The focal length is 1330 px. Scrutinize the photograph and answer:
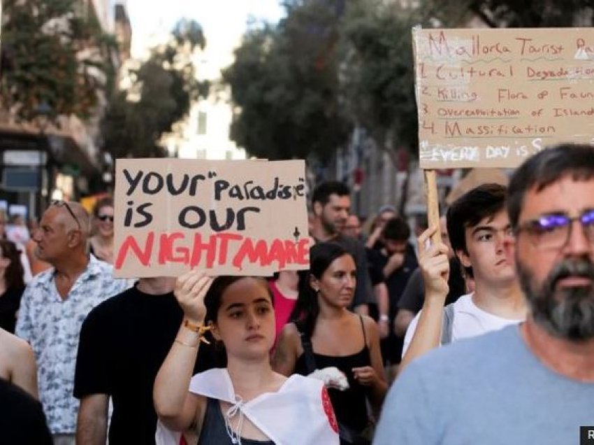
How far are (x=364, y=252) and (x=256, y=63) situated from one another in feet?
143

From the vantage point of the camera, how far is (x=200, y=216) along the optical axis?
4906mm

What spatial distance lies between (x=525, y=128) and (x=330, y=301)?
202cm

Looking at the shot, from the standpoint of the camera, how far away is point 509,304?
4.42 m

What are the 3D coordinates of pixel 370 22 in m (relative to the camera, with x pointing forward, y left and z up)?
(32.97, -1.82, 4.98)

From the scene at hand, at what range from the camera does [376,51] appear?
1308 inches

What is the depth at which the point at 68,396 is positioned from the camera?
21.8 feet

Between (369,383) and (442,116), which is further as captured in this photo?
(369,383)

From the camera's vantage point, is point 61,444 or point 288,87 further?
point 288,87

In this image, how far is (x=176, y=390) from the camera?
14.4ft

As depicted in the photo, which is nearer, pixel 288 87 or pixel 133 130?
pixel 288 87

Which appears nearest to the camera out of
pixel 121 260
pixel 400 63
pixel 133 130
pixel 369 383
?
pixel 121 260

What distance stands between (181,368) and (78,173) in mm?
41117

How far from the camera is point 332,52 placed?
49.2 metres

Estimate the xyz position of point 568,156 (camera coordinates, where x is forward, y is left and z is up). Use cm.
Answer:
(293, -60, 15)

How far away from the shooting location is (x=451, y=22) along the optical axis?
20.1m

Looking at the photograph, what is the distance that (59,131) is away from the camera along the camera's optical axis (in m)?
39.9

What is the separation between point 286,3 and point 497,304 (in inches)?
1868

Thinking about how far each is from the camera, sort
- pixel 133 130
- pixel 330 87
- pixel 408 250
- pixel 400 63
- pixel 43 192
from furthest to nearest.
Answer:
pixel 133 130
pixel 330 87
pixel 43 192
pixel 400 63
pixel 408 250

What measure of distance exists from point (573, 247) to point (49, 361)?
175 inches

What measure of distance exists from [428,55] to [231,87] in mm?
49539

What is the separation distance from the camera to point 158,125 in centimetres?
6362

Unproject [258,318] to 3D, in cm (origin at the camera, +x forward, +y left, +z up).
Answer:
(477, 14, -34)
